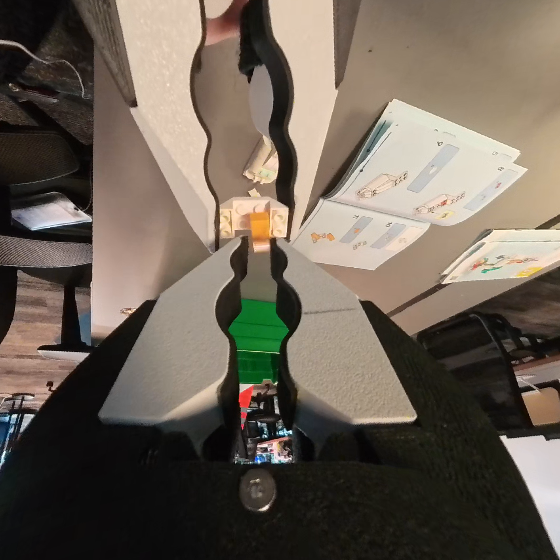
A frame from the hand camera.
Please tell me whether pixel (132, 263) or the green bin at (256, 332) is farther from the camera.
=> The green bin at (256, 332)
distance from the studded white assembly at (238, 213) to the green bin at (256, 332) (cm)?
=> Approx. 41.7 cm
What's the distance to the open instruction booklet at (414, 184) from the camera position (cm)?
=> Approx. 34.0 cm
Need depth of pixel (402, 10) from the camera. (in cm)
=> Approx. 22.1 cm
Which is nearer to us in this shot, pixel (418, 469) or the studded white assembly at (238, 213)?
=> Pixel (418, 469)
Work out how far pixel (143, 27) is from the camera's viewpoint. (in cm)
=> Approx. 9.1 cm
